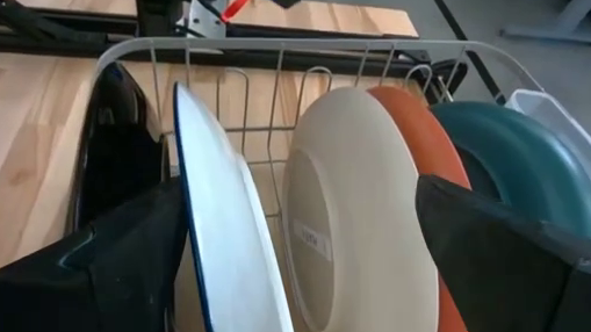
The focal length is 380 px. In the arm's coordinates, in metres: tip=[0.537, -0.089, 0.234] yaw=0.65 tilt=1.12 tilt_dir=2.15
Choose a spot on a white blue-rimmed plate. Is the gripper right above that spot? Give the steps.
White blue-rimmed plate: at (218, 214)
Going straight down, the gripper lands: below the picture
Error right in the picture ≈ -0.027 m
Error up in the picture ≈ -0.012 m, ignoring height (the point only appears above the landing spot because of the viewpoint)
Picture right, in the arm's axes = (cos(yaw), sin(yaw)) = (cos(0.65), sin(0.65)) = (0.796, 0.605)
Picture up, in the arm's axes = (-sin(yaw), cos(yaw)) = (-0.605, 0.796)
Move = error right · picture right + error up · picture up = -0.027 · (0.796, 0.605) + (-0.012) · (-0.605, 0.796) = (-0.014, -0.026) m
New position = tip + move = (0.537, -0.089) + (-0.014, -0.026) = (0.523, -0.115) m
Distance to move = √((-0.014)² + (-0.026)²) = 0.030 m
Lined up (within 0.02 m)? 0.030 ≥ 0.02, so no
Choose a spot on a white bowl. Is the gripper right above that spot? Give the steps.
White bowl: at (358, 201)
Going straight down, the gripper lands: below the picture
Error right in the picture ≈ 0.041 m
Error up in the picture ≈ 0.046 m
Picture right, in the arm's axes = (cos(yaw), sin(yaw)) = (cos(0.65), sin(0.65)) = (0.796, 0.605)
Picture up, in the arm's axes = (-sin(yaw), cos(yaw)) = (-0.605, 0.796)
Move = error right · picture right + error up · picture up = 0.041 · (0.796, 0.605) + 0.046 · (-0.605, 0.796) = (0.005, 0.061) m
New position = tip + move = (0.537, -0.089) + (0.005, 0.061) = (0.542, -0.028) m
Distance to move = √(0.005² + 0.061²) = 0.061 m
Lined up (within 0.02 m)? 0.061 ≥ 0.02, so no
